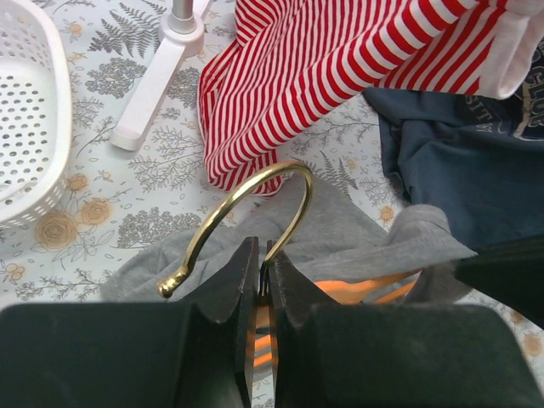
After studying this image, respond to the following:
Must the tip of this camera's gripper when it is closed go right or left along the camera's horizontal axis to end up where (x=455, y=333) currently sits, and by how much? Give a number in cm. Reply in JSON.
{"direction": "right", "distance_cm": 2.0}

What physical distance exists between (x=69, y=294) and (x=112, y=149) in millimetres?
163

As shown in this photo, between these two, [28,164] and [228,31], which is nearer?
[28,164]

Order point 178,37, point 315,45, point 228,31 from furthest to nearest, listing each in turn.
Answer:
point 228,31 → point 178,37 → point 315,45

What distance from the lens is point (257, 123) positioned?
271mm

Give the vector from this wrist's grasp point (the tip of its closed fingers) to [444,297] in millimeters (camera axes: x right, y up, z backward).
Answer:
(103, -33, -37)

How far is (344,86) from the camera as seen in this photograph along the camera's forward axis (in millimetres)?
209

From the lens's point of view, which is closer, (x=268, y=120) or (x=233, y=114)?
(x=268, y=120)

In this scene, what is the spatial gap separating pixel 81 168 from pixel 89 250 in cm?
9.3

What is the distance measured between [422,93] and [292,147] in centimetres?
20.6

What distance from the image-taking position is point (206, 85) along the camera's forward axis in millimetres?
412

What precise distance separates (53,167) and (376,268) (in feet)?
0.868

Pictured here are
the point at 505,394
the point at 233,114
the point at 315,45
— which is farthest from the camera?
the point at 233,114

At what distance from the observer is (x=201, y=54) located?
44.7cm

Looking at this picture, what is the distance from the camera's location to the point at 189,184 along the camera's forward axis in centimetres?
39.0

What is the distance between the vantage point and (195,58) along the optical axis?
443 mm

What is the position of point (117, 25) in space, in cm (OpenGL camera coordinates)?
(-19.3, 23.8, -43.2)

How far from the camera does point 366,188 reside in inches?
17.49

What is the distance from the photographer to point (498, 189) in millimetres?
392

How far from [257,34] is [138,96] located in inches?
6.68

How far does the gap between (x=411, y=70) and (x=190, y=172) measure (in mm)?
257

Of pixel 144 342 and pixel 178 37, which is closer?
pixel 144 342

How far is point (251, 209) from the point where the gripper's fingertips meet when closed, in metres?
0.250

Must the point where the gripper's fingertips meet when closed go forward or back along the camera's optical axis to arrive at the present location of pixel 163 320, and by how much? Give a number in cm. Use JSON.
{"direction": "back", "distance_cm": 11.2}

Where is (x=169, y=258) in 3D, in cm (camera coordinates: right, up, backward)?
(-9.9, -5.3, -34.4)

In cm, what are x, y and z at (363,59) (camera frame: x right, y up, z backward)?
(5.7, 8.6, -19.3)

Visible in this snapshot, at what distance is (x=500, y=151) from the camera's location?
1.263 ft
